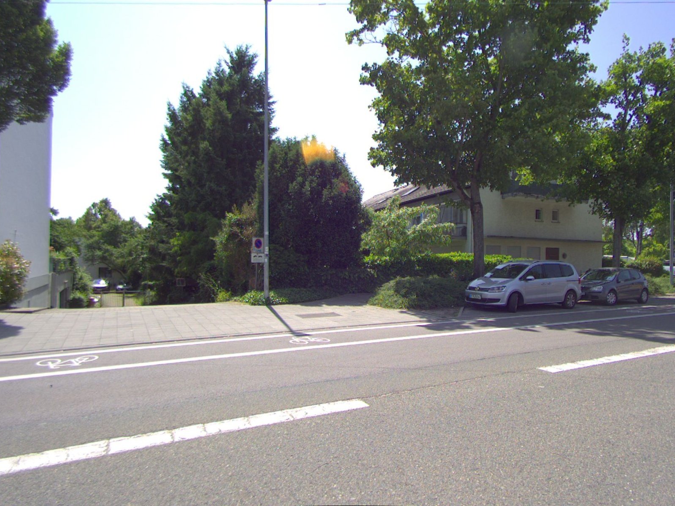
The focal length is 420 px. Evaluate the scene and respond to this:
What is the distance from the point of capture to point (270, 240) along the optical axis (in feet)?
56.5

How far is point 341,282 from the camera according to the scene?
58.8 ft

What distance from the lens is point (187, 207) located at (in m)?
27.4

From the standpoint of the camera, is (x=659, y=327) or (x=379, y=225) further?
(x=379, y=225)

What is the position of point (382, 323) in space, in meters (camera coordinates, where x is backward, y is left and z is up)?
(-10.26, -1.12, -1.69)

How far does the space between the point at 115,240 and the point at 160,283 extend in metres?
23.3

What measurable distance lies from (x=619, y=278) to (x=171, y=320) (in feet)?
55.0

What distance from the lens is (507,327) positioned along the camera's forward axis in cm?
933

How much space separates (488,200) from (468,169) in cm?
1207

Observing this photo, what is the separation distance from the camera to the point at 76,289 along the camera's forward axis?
35.0 m

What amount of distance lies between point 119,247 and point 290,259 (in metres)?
46.3

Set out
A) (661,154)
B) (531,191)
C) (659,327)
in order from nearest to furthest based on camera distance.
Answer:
(659,327), (661,154), (531,191)

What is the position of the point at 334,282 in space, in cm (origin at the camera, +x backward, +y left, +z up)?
(-1780, 14, -121)

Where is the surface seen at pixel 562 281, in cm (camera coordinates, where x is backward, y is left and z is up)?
(-1471, -815, -99)

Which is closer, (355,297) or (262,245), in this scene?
(262,245)

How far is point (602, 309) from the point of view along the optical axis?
13418 mm

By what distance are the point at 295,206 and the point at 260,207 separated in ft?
5.84

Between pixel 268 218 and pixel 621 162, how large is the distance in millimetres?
17434

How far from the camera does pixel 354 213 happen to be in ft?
58.5

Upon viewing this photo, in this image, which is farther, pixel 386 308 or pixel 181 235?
pixel 181 235

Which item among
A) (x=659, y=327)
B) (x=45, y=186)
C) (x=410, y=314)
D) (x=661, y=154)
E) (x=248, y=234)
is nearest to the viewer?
(x=659, y=327)

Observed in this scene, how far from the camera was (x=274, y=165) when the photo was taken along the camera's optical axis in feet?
55.2

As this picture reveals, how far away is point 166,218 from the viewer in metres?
31.2
